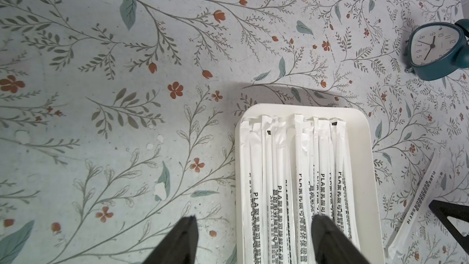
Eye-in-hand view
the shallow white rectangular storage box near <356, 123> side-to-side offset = Right: 13.0 cm
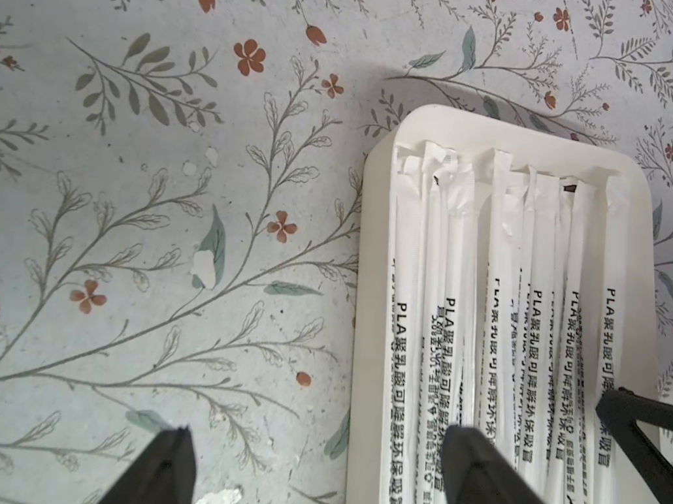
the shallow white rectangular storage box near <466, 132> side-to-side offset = Right: 6.6 cm
